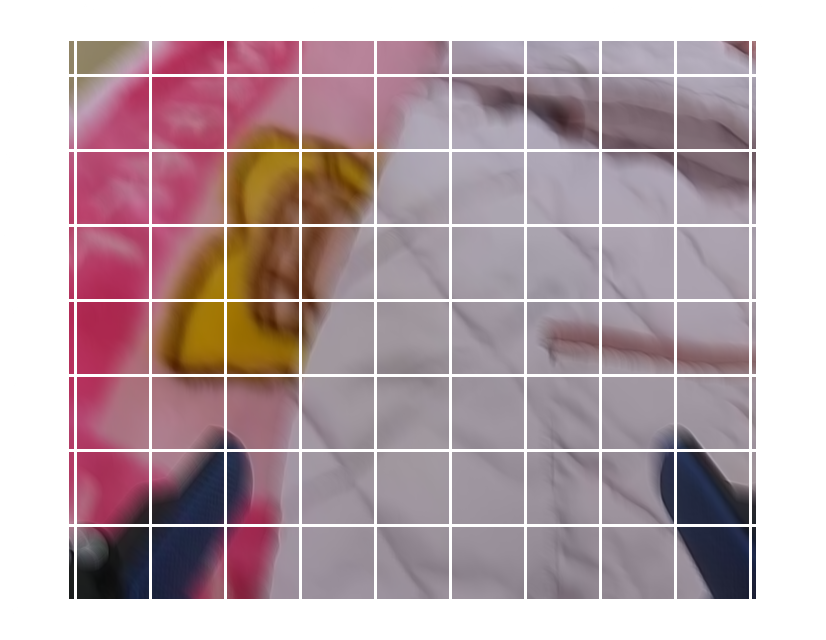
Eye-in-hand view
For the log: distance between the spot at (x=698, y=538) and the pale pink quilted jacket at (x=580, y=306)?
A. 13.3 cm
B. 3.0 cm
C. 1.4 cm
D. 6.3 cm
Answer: A. 13.3 cm
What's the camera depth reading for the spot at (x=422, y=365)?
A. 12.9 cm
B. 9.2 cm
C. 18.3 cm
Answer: C. 18.3 cm
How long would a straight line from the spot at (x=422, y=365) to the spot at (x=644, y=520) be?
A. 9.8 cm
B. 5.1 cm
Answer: A. 9.8 cm
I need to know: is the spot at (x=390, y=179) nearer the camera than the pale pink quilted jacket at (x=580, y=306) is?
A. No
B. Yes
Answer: A. No
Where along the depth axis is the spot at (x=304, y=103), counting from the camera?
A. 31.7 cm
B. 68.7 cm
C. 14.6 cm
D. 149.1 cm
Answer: A. 31.7 cm
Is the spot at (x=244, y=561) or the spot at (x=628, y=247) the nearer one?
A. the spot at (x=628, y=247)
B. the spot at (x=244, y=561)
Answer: B. the spot at (x=244, y=561)
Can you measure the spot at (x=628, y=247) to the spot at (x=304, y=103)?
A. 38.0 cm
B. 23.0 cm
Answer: B. 23.0 cm
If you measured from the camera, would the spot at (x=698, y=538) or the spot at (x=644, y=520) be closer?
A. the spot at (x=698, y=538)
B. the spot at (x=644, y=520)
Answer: A. the spot at (x=698, y=538)
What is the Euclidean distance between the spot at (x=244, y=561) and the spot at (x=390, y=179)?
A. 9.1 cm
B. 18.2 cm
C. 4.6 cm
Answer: B. 18.2 cm
